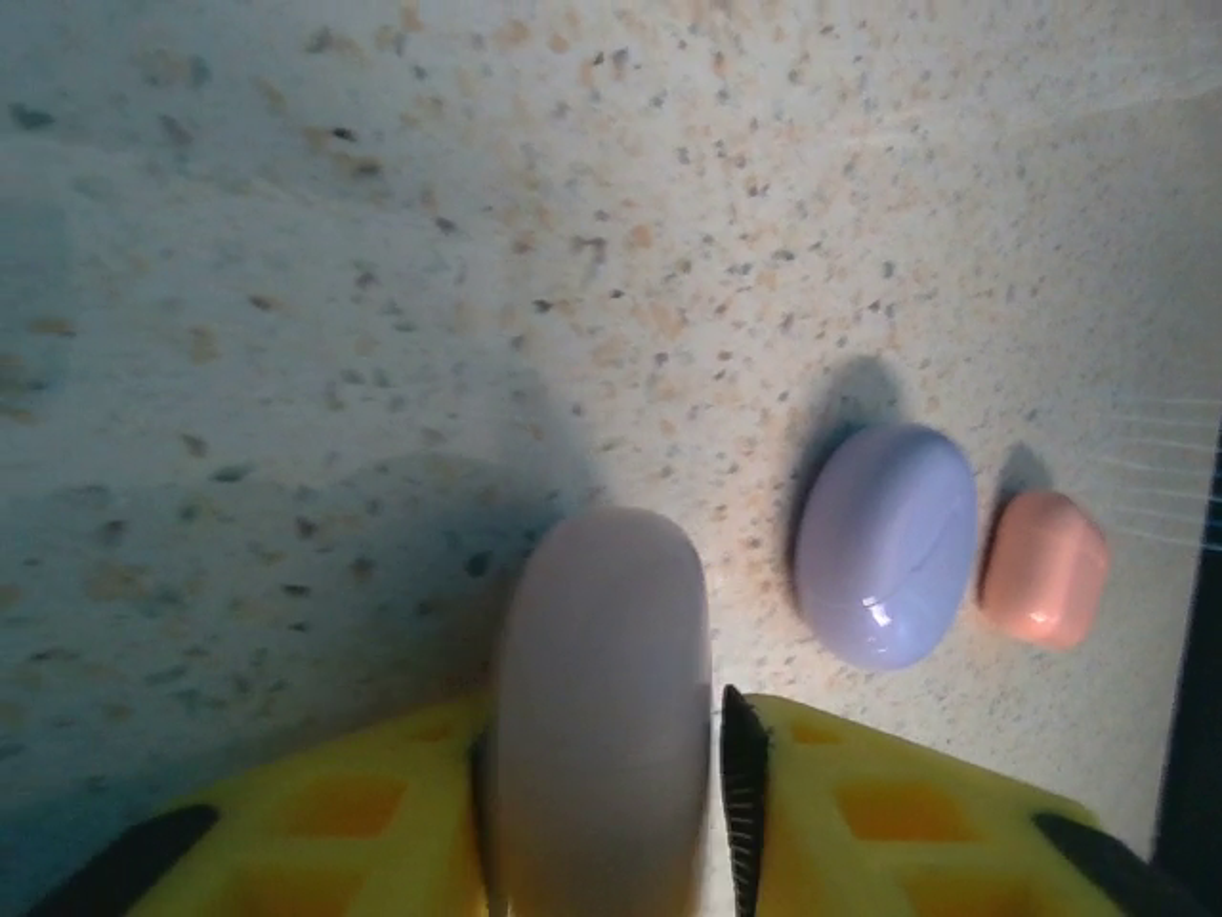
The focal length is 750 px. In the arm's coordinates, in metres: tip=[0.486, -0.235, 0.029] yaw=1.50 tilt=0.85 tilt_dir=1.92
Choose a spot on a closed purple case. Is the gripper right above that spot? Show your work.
Closed purple case: pixel (884, 545)
Where the gripper would land: (620, 730)
Offset right in the picture ≈ 0.061 m
Offset up in the picture ≈ 0.012 m
Picture right, in the arm's axes = (cos(yaw), sin(yaw)) = (cos(1.50), sin(1.50)) = (0.071, 0.997)
Picture up, in the arm's axes = (-sin(yaw), cos(yaw)) = (-0.997, 0.071)
Move = offset right × picture right + offset up × picture up = 0.061 × (0.071, 0.997) + 0.012 × (-0.997, 0.071) = (-0.008, 0.062) m
Goal = tip + move = (0.486, -0.235) + (-0.008, 0.062) = (0.478, -0.173) m
Distance to move = √((-0.008)² + 0.062²) = 0.063 m
Lined up (within 0.02 m)? 0.063 ≥ 0.02, so no
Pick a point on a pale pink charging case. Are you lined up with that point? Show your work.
Pale pink charging case: pixel (602, 707)
Where the gripper would land: (620, 730)
Offset right in the picture ≈ -0.017 m
Offset up in the picture ≈ 0.014 m
Picture right, in the arm's axes = (cos(yaw), sin(yaw)) = (cos(1.50), sin(1.50)) = (0.071, 0.997)
Picture up, in the arm's axes = (-sin(yaw), cos(yaw)) = (-0.997, 0.071)
Move = offset right × picture right + offset up × picture up = -0.017 × (0.071, 0.997) + 0.014 × (-0.997, 0.071) = (-0.015, -0.016) m
Goal = tip + move = (0.486, -0.235) + (-0.015, -0.016) = (0.471, -0.251) m
Distance to move = √((-0.015)² + (-0.016)²) = 0.022 m
Lined up (within 0.02 m)? 0.022 ≥ 0.02, so no
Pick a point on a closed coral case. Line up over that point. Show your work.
Closed coral case: pixel (1043, 568)
Where the gripper would land: (620, 730)
Offset right in the picture ≈ 0.162 m
Offset up in the picture ≈ -0.015 m (measured parallel to the ground, though from here the point appears above the landing spot)
Picture right, in the arm's axes = (cos(yaw), sin(yaw)) = (cos(1.50), sin(1.50)) = (0.071, 0.997)
Picture up, in the arm's axes = (-sin(yaw), cos(yaw)) = (-0.997, 0.071)
Move = offset right × picture right + offset up × picture up = 0.162 × (0.071, 0.997) + (-0.015) × (-0.997, 0.071) = (0.026, 0.160) m
Goal = tip + move = (0.486, -0.235) + (0.026, 0.160) = (0.512, -0.075) m
Distance to move = √(0.026² + 0.160²) = 0.162 m
Already lined up (within 0.02 m)? 0.162 ≥ 0.02, so no
